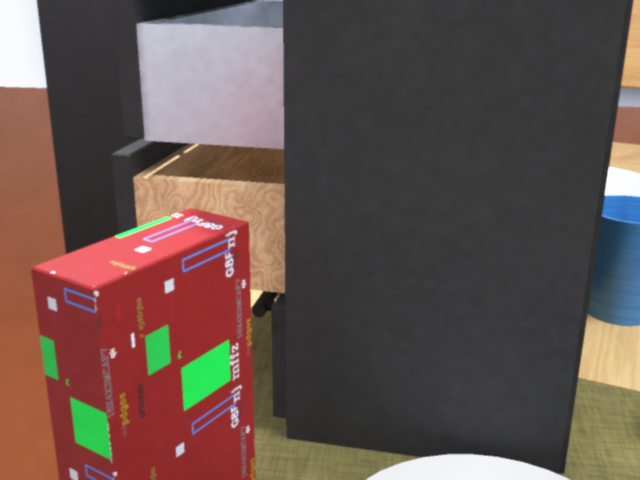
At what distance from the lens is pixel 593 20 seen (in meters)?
0.37

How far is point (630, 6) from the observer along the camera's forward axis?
365 millimetres

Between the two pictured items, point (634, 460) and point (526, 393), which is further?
point (634, 460)

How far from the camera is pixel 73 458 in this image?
330 mm

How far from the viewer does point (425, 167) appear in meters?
0.41

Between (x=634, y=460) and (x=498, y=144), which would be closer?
(x=498, y=144)

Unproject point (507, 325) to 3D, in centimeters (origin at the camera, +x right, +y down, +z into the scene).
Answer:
(10.6, 4.8, 43.1)

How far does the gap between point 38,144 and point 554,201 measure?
12.477ft

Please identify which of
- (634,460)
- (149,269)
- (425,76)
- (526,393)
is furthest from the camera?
(634,460)

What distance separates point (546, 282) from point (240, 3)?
33.6 cm

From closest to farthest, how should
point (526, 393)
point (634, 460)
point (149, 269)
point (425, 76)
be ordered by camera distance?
1. point (149, 269)
2. point (425, 76)
3. point (526, 393)
4. point (634, 460)

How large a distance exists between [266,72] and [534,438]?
26.3 centimetres

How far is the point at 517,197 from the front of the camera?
40.5 centimetres

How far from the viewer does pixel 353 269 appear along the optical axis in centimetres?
43.9

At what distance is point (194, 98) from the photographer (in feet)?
1.43

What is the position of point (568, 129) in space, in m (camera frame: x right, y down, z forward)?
(0.126, -0.056, 0.387)

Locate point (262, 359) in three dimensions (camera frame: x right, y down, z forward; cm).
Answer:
(-4.4, 9.2, 58.6)

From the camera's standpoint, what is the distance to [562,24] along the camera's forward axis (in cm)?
37.1

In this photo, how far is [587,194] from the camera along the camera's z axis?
1.301ft

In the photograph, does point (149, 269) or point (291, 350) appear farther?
point (291, 350)

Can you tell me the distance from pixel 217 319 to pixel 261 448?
0.517 feet

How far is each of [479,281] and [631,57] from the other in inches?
66.83

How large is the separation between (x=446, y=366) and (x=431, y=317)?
0.106 feet
